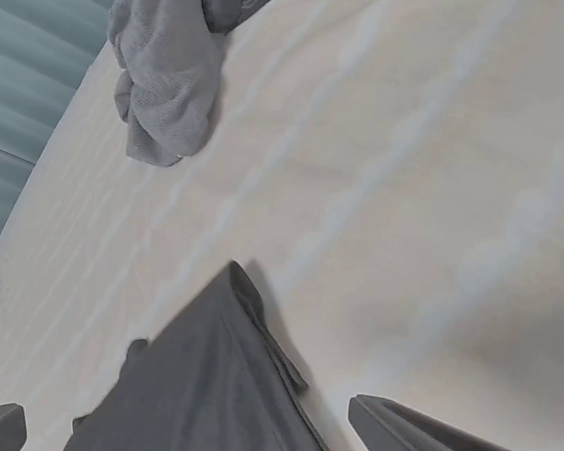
Q1. What's the z-distance of pixel [214, 391] from the camera? Answer in millimeters.
A1. Around 189 millimetres

Q2. How far into the scene is pixel [29, 71], counting from the camera? Answer in millimeters.
A2. Around 1138 millimetres

Q3. Roughly how far is pixel [38, 12] from pixel [128, 273] in the actual scene? Answer in millimeters.
A3. Around 1343 millimetres

Q4. Compute the depth difference, pixel [142, 106] minus pixel [488, 61]. Answer in millimeters.
A4. Around 141 millimetres

Q5. Am I right that pixel [38, 12] is closer to the camera than pixel [426, 172], or not? Return a boolean.
A5. False

Q6. How far into the scene is pixel [128, 273], counting from the camera? Answer in millimeters.
A6. Around 329 millimetres

Q7. Between pixel [426, 172] and pixel [29, 71], how far is it? Answer in millimeters.
A7. Around 1561 millimetres

